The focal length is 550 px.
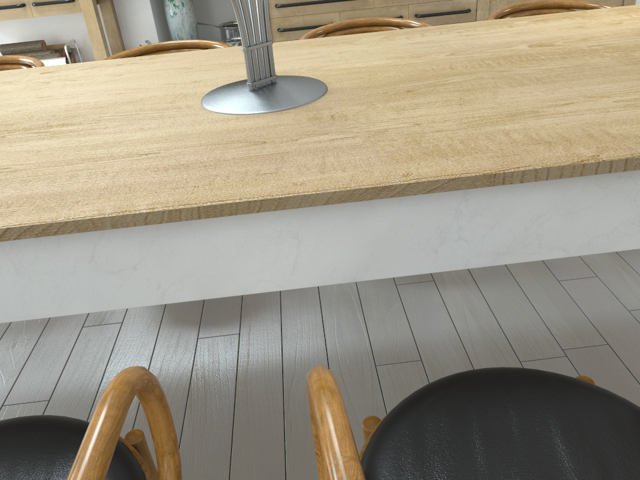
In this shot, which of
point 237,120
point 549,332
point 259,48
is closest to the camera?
point 237,120

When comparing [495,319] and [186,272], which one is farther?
[495,319]

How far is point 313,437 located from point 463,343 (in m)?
0.97

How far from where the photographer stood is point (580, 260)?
1.91 meters

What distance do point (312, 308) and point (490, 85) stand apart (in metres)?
0.97

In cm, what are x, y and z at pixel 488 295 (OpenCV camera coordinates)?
(54, 23, 179)

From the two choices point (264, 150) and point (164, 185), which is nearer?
point (164, 185)

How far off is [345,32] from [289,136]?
144 centimetres

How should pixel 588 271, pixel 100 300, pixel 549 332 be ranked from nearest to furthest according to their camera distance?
pixel 100 300 < pixel 549 332 < pixel 588 271

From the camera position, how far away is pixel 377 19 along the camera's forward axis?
7.25 feet

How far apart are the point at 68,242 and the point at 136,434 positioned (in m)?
0.31

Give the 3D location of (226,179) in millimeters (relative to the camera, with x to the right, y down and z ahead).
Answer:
(-135, -64, 800)

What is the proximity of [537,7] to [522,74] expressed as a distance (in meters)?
1.33

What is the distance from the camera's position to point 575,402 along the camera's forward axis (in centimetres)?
78

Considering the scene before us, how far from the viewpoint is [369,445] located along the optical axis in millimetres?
768

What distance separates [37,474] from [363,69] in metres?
0.99

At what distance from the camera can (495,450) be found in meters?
0.72

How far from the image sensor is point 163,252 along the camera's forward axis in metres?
0.82

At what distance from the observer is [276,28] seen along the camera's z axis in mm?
3869

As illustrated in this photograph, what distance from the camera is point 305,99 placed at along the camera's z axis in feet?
3.56

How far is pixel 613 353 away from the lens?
4.99 ft

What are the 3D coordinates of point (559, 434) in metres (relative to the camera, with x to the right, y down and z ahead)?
(0.32, 0.28, 0.74)

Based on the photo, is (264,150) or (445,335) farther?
(445,335)
